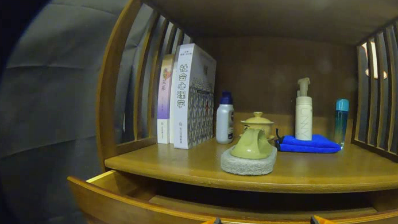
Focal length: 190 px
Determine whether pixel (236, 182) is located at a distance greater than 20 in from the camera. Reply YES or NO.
NO
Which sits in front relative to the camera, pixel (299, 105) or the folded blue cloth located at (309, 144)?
the folded blue cloth located at (309, 144)
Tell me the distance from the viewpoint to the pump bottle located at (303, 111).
0.404 m
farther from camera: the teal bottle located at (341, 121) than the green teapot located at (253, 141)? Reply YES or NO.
YES
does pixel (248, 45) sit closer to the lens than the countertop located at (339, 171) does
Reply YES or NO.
NO
